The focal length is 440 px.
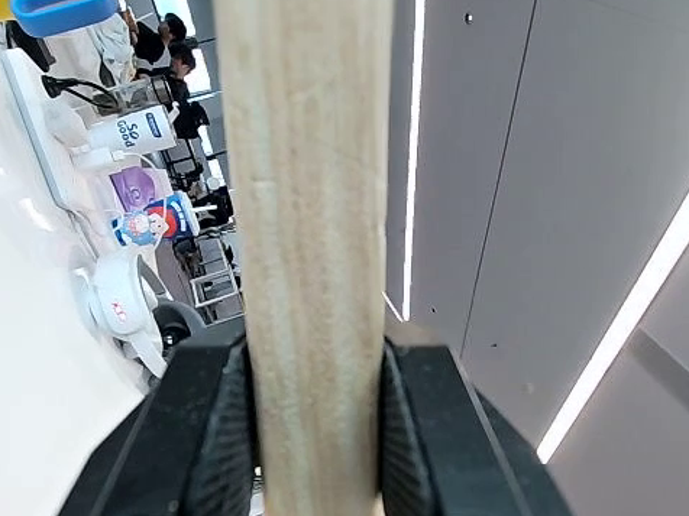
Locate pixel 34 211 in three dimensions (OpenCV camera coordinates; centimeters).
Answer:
(-37.1, -5.6, 50.4)

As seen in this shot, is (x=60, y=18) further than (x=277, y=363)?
Yes

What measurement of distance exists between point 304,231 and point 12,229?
501 millimetres

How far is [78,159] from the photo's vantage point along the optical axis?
63.7 centimetres

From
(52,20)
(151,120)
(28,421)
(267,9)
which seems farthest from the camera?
(151,120)

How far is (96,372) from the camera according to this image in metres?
0.501

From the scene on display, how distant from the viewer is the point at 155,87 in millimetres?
1050

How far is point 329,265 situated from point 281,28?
3.4 cm

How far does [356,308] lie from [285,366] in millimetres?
16

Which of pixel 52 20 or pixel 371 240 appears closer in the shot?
pixel 371 240

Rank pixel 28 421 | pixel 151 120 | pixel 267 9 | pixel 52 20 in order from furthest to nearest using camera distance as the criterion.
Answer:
pixel 151 120
pixel 52 20
pixel 28 421
pixel 267 9

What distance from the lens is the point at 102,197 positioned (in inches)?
32.69

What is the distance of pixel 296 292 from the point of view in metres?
0.071

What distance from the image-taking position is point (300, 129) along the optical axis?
6.7cm

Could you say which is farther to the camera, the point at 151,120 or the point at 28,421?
the point at 151,120

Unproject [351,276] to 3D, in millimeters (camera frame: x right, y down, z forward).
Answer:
(1, 3, 71)

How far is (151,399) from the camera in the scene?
0.063 m

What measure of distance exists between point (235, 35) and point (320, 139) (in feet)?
0.060

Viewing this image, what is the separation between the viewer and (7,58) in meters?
0.578

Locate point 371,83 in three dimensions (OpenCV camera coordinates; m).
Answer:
(0.004, -0.025, 0.066)

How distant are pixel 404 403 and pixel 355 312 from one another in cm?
1.6

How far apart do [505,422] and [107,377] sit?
1.917 feet

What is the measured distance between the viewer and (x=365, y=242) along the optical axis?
70 mm
